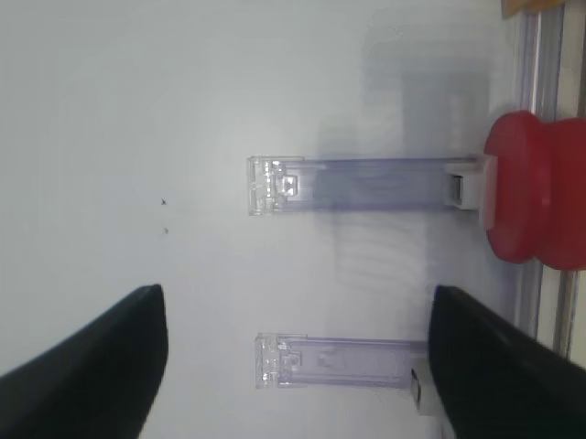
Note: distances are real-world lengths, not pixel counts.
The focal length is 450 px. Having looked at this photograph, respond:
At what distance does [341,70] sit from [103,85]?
6.18 inches

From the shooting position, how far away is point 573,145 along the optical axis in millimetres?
218

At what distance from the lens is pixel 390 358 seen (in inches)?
12.35

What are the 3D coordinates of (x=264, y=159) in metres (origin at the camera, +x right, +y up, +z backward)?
(-0.020, 0.026, -0.297)

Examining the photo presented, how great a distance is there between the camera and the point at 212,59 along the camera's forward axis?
0.949ft

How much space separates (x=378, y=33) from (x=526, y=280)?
18.5 centimetres

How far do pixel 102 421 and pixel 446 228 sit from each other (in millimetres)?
250

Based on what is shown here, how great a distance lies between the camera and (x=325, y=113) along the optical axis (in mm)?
288

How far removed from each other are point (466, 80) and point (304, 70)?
0.099 m

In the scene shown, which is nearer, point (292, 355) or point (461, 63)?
point (461, 63)

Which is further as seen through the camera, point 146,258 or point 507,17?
point 146,258

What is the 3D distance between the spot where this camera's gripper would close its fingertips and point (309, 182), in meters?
0.180

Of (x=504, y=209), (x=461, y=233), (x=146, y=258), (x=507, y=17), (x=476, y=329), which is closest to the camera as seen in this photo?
(x=476, y=329)

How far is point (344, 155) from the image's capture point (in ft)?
0.956

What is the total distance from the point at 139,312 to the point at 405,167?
8.68 inches

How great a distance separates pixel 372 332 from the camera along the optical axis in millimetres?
312

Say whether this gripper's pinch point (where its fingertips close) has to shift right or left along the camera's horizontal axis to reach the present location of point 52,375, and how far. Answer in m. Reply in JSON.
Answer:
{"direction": "left", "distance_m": 0.041}

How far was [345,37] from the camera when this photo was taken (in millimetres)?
278

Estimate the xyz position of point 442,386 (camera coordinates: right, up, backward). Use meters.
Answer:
(0.036, -0.045, -0.109)

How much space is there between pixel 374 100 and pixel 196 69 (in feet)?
0.380

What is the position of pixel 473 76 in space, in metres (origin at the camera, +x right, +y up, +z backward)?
(0.109, 0.075, -0.274)

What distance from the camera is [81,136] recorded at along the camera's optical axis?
30.7 centimetres

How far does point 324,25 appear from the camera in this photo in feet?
0.913

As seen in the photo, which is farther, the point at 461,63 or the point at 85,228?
the point at 85,228

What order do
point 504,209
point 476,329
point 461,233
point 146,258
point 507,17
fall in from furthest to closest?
1. point 146,258
2. point 461,233
3. point 507,17
4. point 504,209
5. point 476,329

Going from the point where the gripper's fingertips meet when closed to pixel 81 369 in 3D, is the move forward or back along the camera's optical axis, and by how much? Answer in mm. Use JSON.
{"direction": "back", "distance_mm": 43}

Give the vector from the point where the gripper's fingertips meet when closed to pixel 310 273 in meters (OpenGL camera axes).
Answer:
(0.010, -0.024, -0.188)
